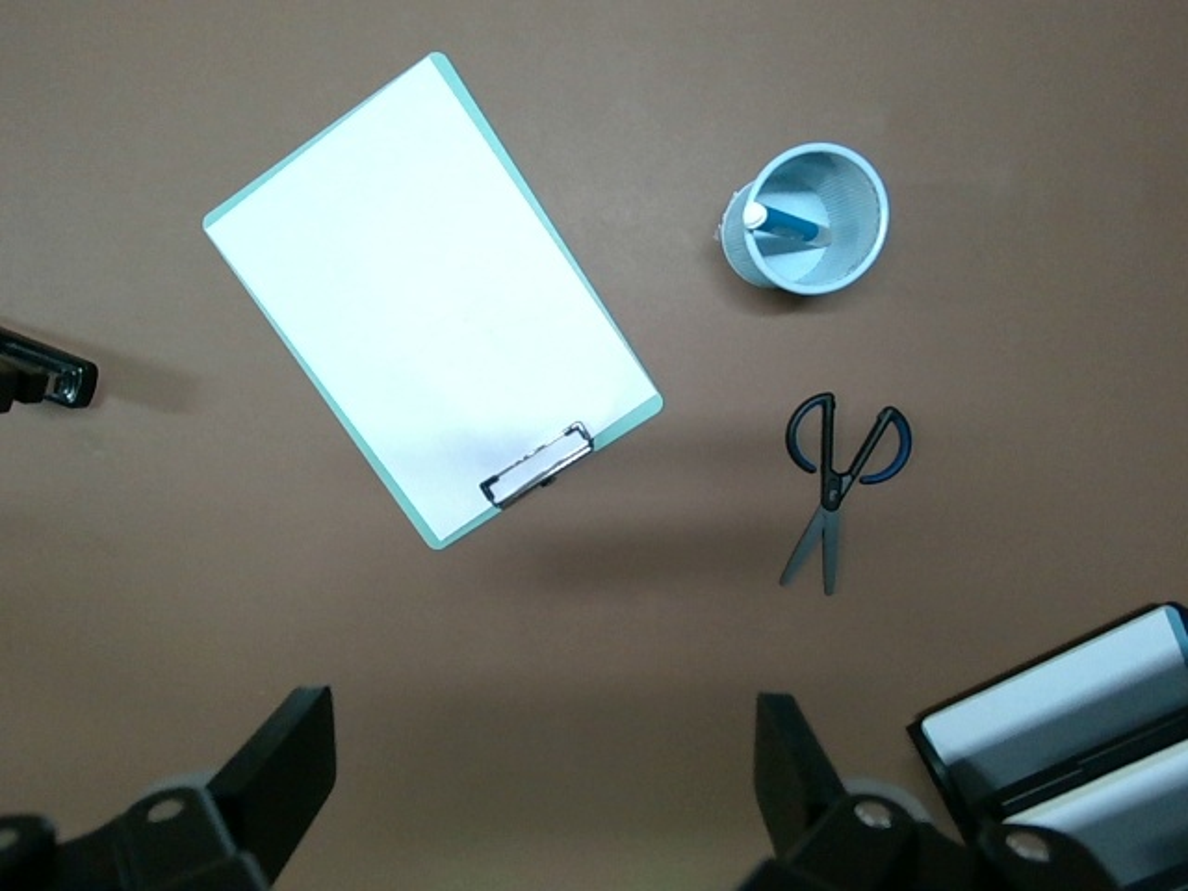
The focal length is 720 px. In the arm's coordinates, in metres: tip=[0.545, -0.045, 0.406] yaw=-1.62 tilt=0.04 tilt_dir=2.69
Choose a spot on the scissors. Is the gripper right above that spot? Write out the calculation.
Scissors: pixel (836, 483)
Going straight down, the gripper lands at: (587, 446)
Error right in the image ≈ 0.195 m
Error up in the image ≈ -0.032 m
Image right, in the arm's axes = (cos(yaw), sin(yaw)) = (cos(-1.62), sin(-1.62)) = (-0.049, -0.999)
Image up, in the arm's axes = (-sin(yaw), cos(yaw)) = (0.999, -0.049)
Move = error right × image right + error up × image up = 0.195 × (-0.049, -0.999) + (-0.032) × (0.999, -0.049) = (-0.042, -0.193) m
Goal = tip + move = (0.545, -0.045) + (-0.042, -0.193) = (0.503, -0.238) m
Length of the move = √((-0.042)² + (-0.193)²) = 0.198 m
Lined up (within 0.02 m)? 0.198 ≥ 0.02, so no
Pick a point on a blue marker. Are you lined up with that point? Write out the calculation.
Blue marker: pixel (761, 218)
Going straight down, the gripper lands at: (587, 446)
Error right in the image ≈ 0.106 m
Error up in the image ≈ 0.151 m
Image right, in the arm's axes = (cos(yaw), sin(yaw)) = (cos(-1.62), sin(-1.62)) = (-0.049, -0.999)
Image up, in the arm's axes = (-sin(yaw), cos(yaw)) = (0.999, -0.049)
Move = error right × image right + error up × image up = 0.106 × (-0.049, -0.999) + 0.151 × (0.999, -0.049) = (0.146, -0.113) m
Goal = tip + move = (0.545, -0.045) + (0.146, -0.113) = (0.691, -0.158) m
Length of the move = √(0.146² + (-0.113)²) = 0.185 m
Lined up (within 0.02 m)? 0.185 ≥ 0.02, so no
